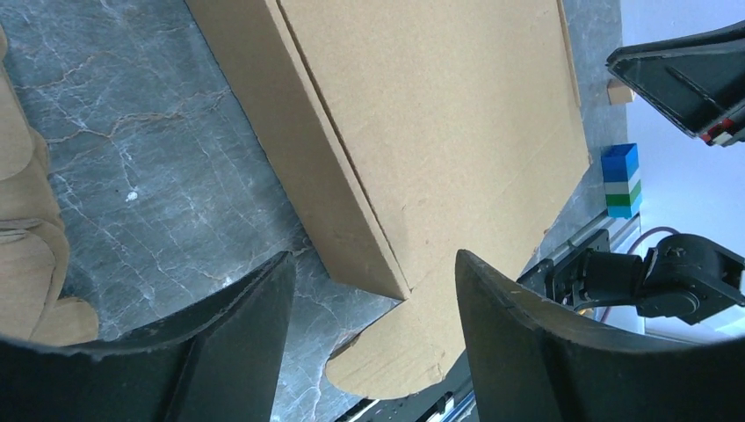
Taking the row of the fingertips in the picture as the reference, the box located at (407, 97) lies above it.
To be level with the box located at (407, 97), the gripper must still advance 7.7 centimeters.
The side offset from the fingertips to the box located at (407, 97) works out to 1.6 centimeters right.
